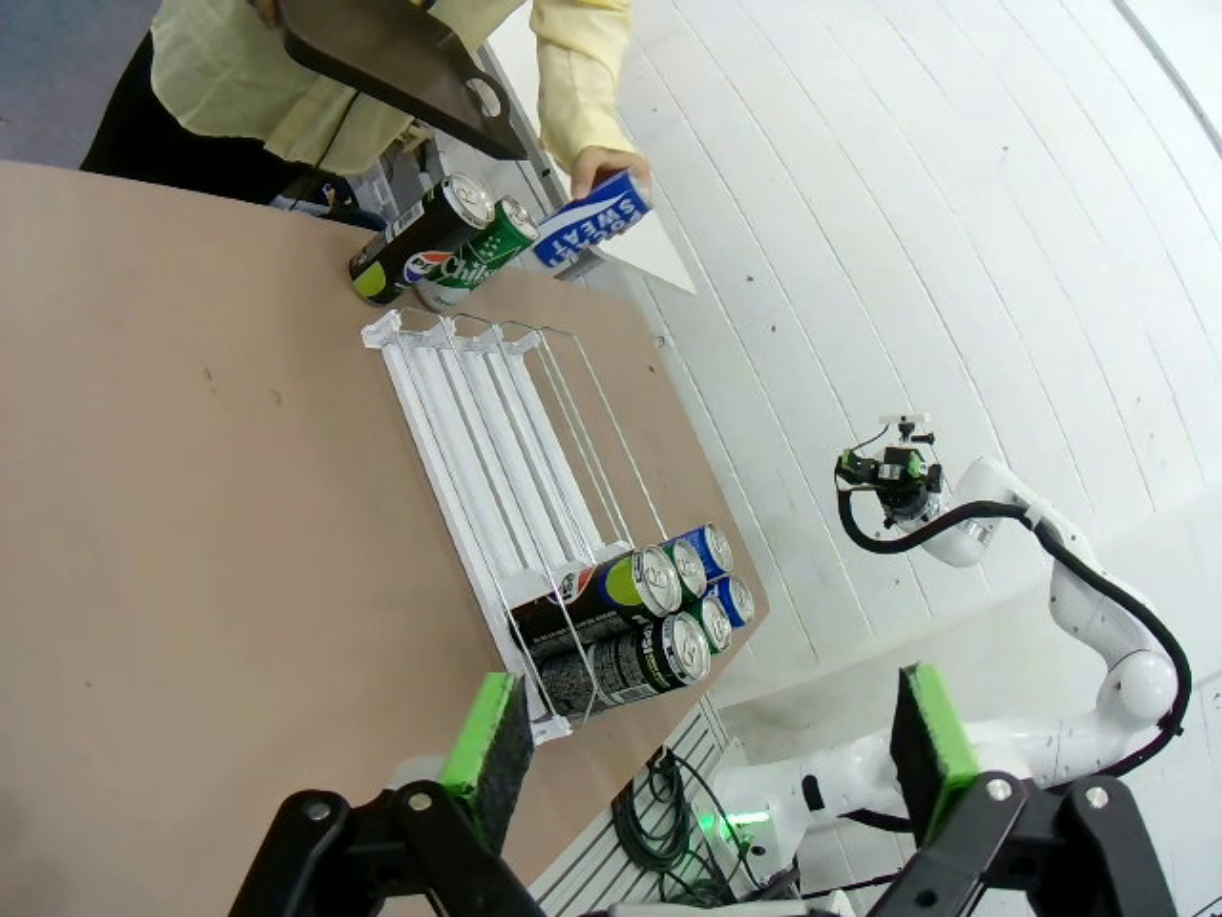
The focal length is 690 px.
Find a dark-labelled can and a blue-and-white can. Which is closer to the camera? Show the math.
Dark-labelled can: at (617, 597), depth ≈ 49.7 cm
Blue-and-white can: at (587, 220), depth ≈ 67.7 cm
Depths: 49.7 < 67.7
Closer: dark-labelled can
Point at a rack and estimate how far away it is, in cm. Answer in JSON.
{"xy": [493, 415], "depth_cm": 66.9}
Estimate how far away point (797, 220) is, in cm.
189.6
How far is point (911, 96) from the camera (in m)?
1.695
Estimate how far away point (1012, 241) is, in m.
1.621
